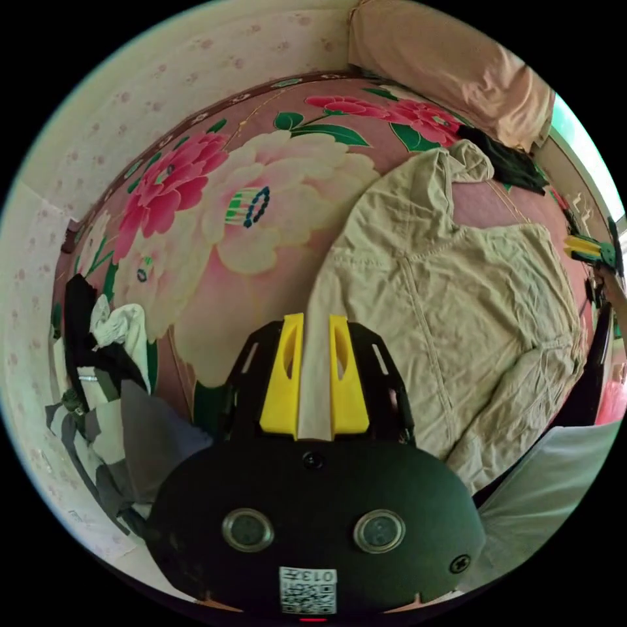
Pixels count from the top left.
(1) Find the depth of the point at column 222, row 176. Reply in plain English.
Solution: The depth of the point at column 222, row 176 is 14.0 inches.
(2) Find the depth of the point at column 313, row 255. Reply in plain English.
Solution: The depth of the point at column 313, row 255 is 11.1 inches.
(3) Find the depth of the point at column 285, row 304. Reply in plain English.
Solution: The depth of the point at column 285, row 304 is 10.7 inches.
